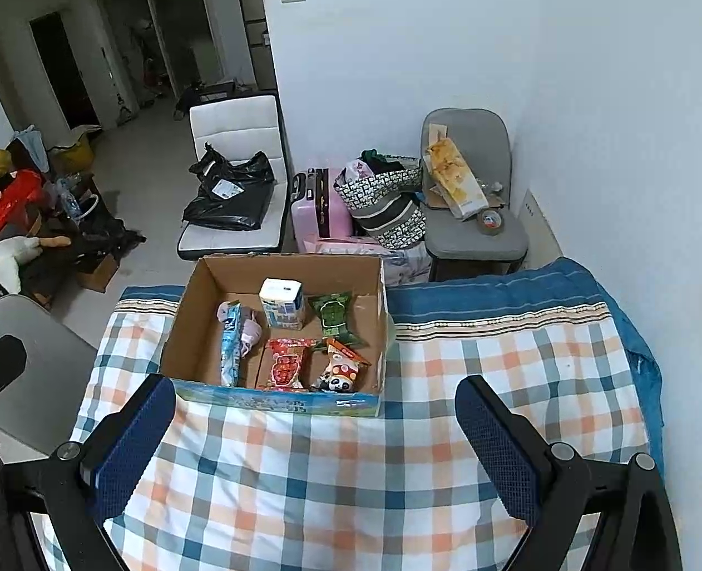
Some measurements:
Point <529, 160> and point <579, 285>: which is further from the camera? point <529, 160>
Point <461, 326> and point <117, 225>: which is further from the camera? point <117, 225>
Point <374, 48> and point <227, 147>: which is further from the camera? point <227, 147>
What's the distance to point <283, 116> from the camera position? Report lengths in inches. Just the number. 48.7
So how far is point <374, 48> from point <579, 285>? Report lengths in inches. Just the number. 39.8
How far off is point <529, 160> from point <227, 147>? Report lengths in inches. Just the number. 47.8
